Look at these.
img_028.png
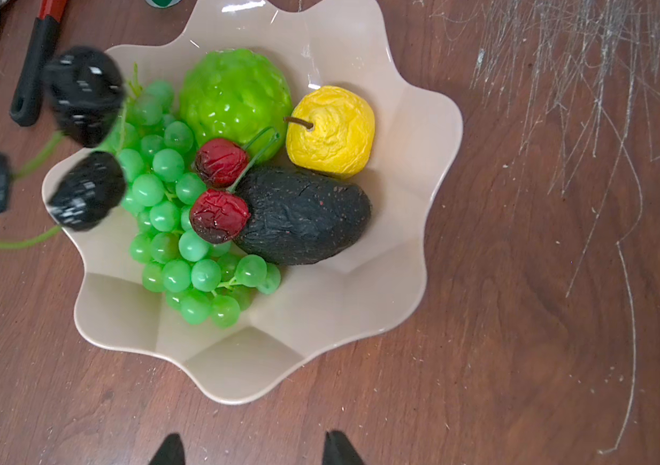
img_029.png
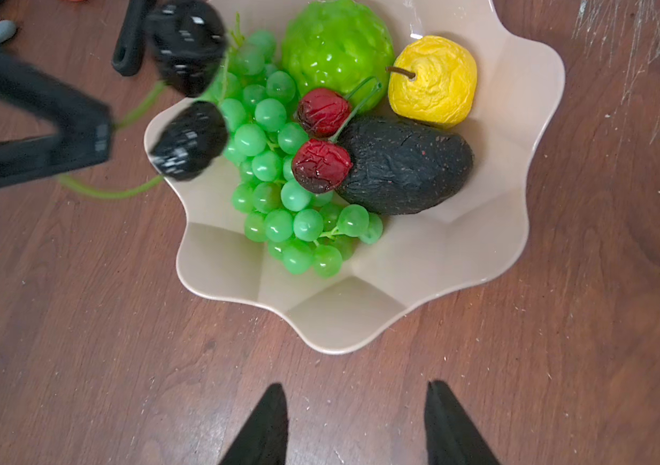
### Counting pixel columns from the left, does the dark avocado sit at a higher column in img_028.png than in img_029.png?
no

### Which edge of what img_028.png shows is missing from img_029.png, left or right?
right

